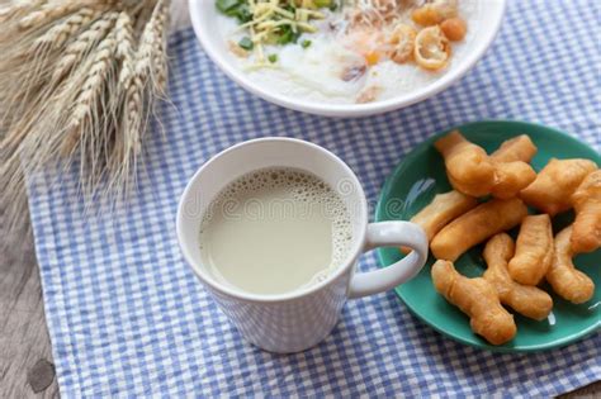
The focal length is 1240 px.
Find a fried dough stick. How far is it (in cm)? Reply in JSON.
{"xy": [477, 227], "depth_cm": 59.4}
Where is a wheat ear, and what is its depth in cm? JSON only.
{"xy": [90, 93], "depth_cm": 64.6}
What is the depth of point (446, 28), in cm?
66.4
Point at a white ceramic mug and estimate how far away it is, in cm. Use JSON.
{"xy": [320, 297], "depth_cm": 52.9}
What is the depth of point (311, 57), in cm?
66.5
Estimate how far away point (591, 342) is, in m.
0.585
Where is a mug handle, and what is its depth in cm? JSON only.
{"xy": [396, 269], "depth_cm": 55.7}
